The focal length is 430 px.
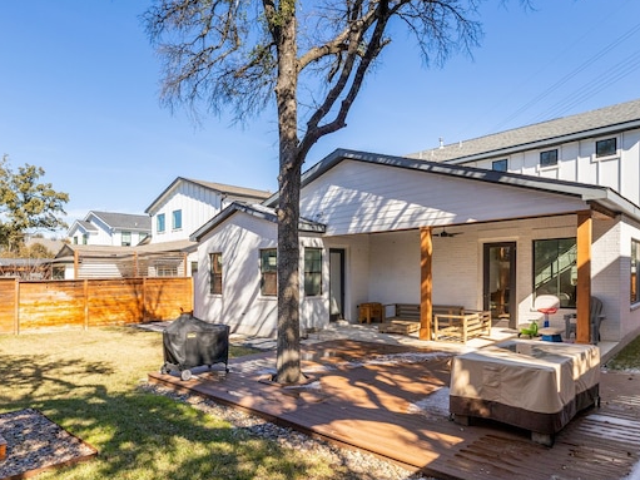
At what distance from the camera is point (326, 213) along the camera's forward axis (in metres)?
12.0

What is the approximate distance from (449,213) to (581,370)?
5183 millimetres

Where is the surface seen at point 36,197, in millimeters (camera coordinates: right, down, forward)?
(-14710, -2156, 23041)

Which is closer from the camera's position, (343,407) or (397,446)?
(397,446)

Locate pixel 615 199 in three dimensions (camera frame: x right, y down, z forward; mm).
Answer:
(5271, -704, 7452)

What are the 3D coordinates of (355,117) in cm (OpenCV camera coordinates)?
(55, -189, 673)

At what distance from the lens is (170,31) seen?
26.2 ft

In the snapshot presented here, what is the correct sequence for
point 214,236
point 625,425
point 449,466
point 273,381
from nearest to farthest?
point 449,466 → point 625,425 → point 273,381 → point 214,236

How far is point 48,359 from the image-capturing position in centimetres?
880

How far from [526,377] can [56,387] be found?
6569mm

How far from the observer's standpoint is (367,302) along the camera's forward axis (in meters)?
13.6

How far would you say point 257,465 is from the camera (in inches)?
144

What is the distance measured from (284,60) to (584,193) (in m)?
5.37

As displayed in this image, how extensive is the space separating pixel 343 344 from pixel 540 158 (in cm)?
931

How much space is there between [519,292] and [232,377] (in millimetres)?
7639

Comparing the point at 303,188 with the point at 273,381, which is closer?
the point at 273,381

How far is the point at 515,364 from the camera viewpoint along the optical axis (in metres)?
3.97

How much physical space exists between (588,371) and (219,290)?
10932 mm

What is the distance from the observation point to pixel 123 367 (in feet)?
25.9

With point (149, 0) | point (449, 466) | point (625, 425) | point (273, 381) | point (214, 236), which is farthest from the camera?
point (214, 236)

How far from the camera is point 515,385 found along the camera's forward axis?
13.1ft

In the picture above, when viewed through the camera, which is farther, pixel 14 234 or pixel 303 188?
pixel 14 234

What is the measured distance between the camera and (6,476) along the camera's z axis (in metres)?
3.48
